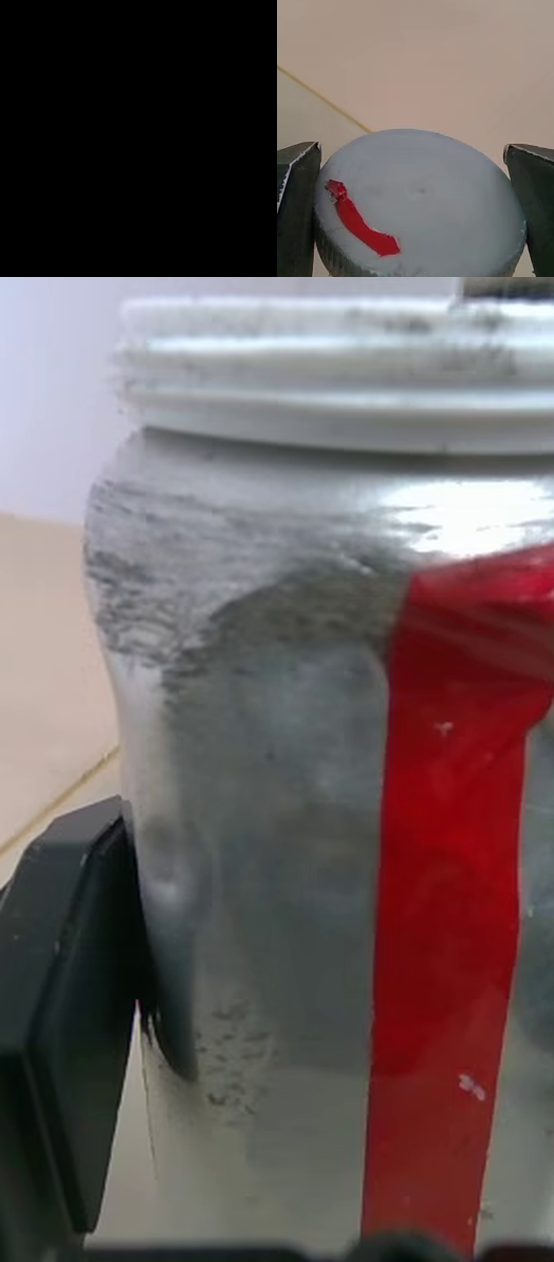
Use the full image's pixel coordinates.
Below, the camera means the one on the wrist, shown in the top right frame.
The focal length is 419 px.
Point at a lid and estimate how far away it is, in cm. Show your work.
Pixel: (418, 220)
Opposite edges: (315, 223), (525, 223)
Size in pixels = 525 - 315 = 210 px
True size ≈ 4.4 cm
Depth = focal length * true size / size in pixels = 419 * 4.4 / 210 = 8.8 cm
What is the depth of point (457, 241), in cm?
8.0
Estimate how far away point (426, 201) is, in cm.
8.8
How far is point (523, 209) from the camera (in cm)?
9.0
